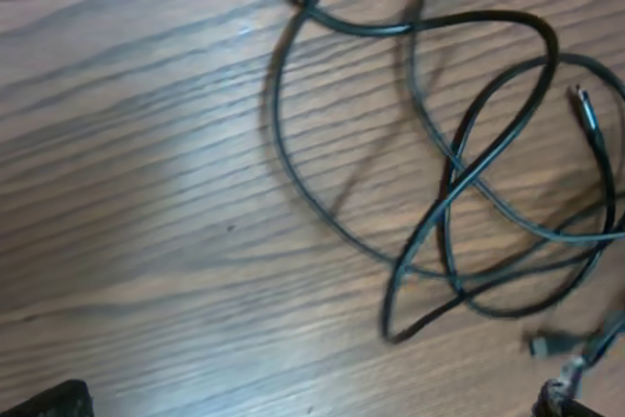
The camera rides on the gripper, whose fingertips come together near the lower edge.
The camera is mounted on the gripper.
The gap from the gripper tips to the small connector near (548,344) is around 0.273 m.
